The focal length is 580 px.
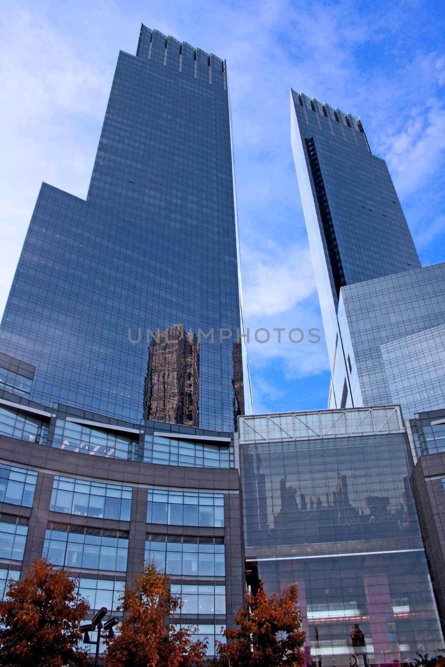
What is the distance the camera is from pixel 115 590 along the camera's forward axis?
176 feet

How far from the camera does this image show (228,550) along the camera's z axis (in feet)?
189

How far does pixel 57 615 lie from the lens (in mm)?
32938

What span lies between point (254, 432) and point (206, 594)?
19247mm

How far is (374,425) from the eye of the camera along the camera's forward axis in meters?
67.4

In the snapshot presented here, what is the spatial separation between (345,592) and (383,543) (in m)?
6.32

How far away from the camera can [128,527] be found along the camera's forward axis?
57.4m

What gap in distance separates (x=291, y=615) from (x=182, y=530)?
2225 cm

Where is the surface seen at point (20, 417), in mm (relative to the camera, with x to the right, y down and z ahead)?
(-22735, 9492, 65688)

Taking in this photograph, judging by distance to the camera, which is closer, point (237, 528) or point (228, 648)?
point (228, 648)

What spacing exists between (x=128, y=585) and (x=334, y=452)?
85.9 feet

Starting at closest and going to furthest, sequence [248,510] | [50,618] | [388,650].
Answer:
[50,618]
[388,650]
[248,510]

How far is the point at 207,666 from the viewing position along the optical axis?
166 feet

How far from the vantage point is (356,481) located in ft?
207

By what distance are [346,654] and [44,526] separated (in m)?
30.0

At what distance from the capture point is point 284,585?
5694 cm

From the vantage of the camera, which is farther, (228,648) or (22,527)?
(22,527)

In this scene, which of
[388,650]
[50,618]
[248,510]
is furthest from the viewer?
[248,510]

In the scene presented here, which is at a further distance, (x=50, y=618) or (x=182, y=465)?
(x=182, y=465)

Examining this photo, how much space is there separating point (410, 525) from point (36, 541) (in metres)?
36.8

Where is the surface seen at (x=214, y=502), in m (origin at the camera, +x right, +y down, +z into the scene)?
(-0.87, 17.50, 60.62)

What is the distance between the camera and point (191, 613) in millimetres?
53844

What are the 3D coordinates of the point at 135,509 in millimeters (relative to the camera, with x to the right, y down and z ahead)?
(-8697, 17666, 58594)
